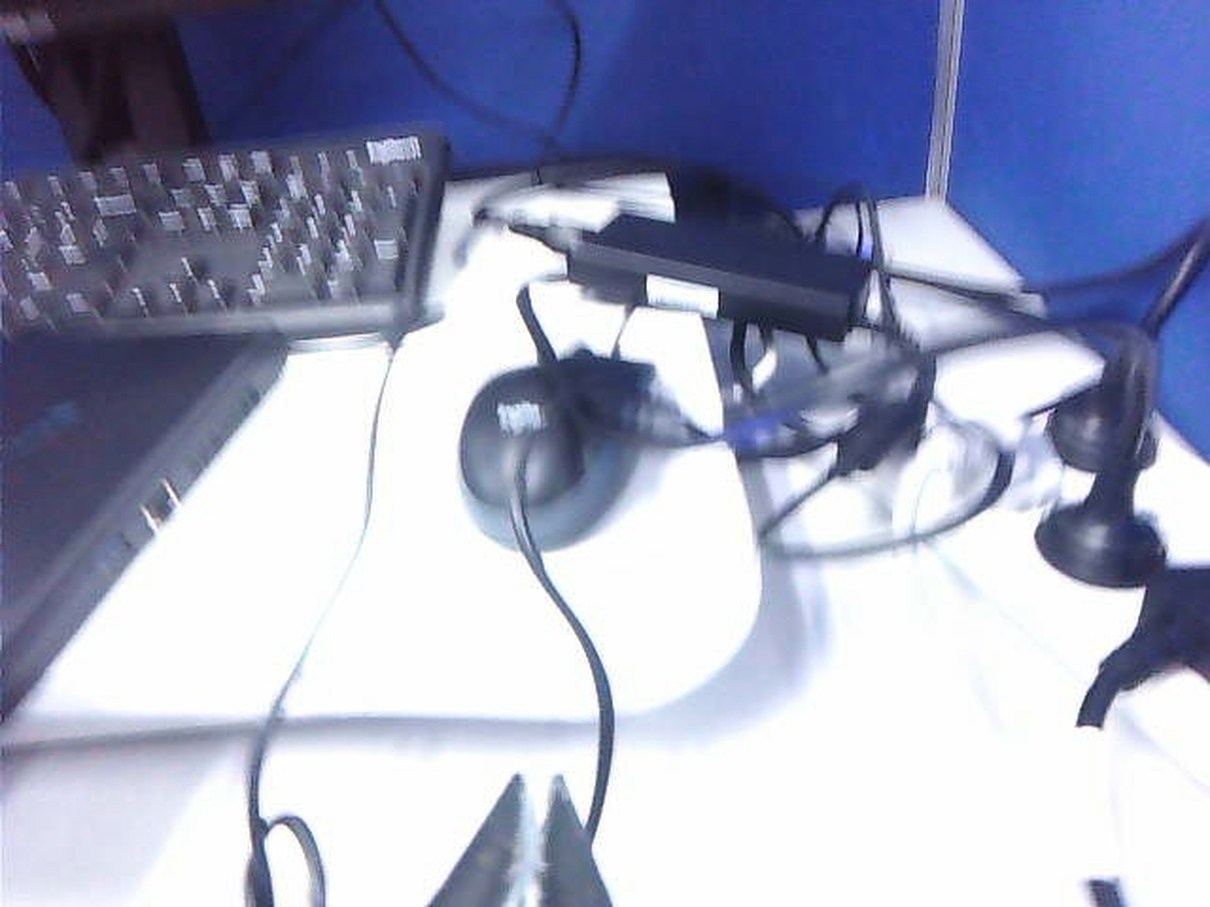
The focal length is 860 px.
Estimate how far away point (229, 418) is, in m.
0.332
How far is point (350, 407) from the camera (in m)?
0.349
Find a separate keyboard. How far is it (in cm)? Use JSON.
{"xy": [292, 237], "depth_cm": 43.3}
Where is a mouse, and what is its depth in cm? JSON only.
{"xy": [581, 463], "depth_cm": 25.4}
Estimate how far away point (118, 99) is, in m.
0.493
